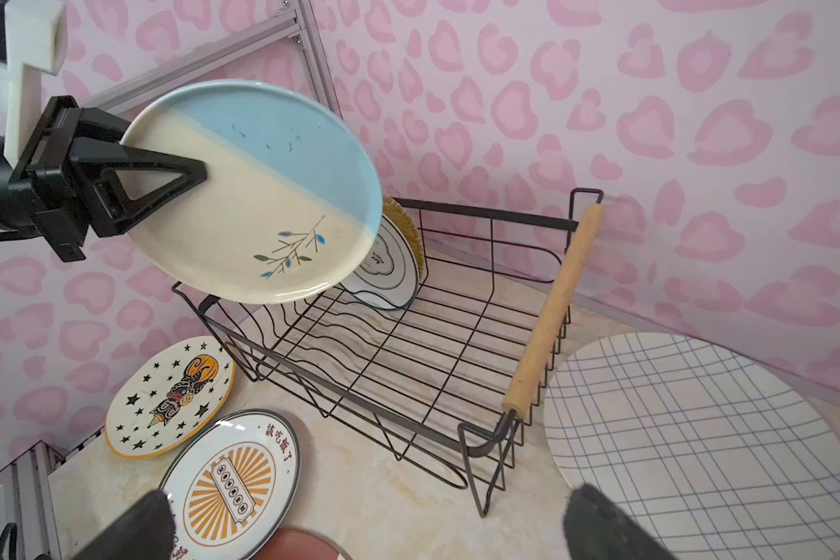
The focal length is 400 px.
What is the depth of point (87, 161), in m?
0.253
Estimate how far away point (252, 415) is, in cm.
57.5
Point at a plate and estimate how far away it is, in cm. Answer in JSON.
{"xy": [271, 229], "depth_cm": 33.8}
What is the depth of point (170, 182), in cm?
29.4
